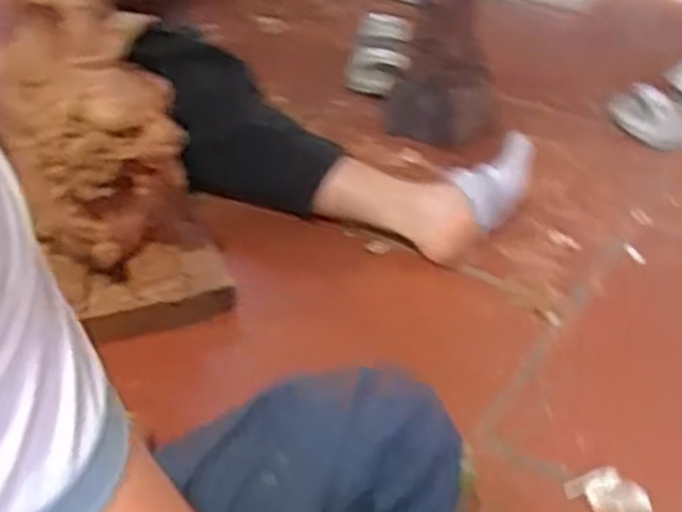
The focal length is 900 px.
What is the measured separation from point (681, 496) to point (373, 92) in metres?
0.90

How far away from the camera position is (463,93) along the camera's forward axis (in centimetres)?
131.0

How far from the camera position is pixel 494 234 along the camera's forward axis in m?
1.18

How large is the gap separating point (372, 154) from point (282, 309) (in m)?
0.38

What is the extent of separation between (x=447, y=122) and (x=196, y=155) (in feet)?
1.33

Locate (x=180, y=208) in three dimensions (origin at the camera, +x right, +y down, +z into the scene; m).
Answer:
(-0.197, -0.058, 1.115)

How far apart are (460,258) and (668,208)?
0.35 m

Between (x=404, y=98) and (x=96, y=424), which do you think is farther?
(x=404, y=98)

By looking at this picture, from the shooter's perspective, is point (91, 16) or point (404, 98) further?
point (404, 98)

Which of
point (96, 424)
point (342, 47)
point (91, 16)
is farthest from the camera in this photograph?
point (342, 47)

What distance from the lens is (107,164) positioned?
0.88m

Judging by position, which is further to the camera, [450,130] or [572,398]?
[450,130]

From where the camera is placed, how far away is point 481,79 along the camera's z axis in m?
1.30

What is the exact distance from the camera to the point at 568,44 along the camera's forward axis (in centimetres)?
201.8

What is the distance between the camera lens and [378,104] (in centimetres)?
149.4

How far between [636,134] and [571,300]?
50.5 centimetres

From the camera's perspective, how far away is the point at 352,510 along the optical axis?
492 millimetres

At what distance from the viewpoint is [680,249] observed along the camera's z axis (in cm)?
120.1

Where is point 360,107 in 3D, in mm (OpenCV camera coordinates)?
(32, -248, 1492)

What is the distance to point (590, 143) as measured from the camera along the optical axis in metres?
1.46

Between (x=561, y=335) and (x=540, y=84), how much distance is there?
0.69m

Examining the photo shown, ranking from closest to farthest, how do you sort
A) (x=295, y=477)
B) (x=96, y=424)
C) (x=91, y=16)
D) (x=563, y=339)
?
1. (x=96, y=424)
2. (x=295, y=477)
3. (x=91, y=16)
4. (x=563, y=339)

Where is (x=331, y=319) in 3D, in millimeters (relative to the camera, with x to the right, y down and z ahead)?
(-11, 74, 1055)
